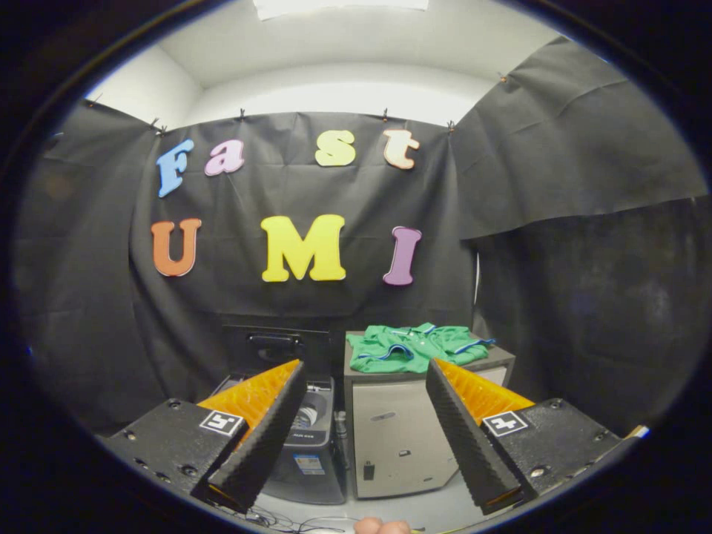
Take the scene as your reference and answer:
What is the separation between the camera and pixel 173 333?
0.90 metres

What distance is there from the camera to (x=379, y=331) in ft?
2.08

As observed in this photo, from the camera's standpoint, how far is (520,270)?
733 mm

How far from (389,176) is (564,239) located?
0.81m

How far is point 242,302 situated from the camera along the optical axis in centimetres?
97.0

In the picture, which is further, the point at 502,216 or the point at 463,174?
the point at 463,174

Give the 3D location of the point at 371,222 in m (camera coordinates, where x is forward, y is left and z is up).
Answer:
(1.052, -0.066, 0.230)

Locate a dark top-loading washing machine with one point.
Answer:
[314, 452]

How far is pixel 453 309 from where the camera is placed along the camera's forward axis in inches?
40.87

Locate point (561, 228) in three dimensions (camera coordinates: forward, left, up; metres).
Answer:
(0.525, -0.633, 0.142)

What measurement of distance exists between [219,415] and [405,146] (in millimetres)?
1321

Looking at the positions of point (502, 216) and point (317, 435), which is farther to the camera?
point (502, 216)

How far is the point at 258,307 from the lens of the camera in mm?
981

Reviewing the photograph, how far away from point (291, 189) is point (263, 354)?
2.524 ft

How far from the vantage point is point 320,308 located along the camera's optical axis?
1016 mm

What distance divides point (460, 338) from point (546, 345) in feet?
1.27

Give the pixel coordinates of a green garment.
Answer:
(413,347)

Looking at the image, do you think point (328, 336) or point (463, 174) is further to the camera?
point (463, 174)

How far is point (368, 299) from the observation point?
1054 mm

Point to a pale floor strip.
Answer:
(423,512)

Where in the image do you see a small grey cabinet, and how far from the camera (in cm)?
(401, 437), 40.9 cm
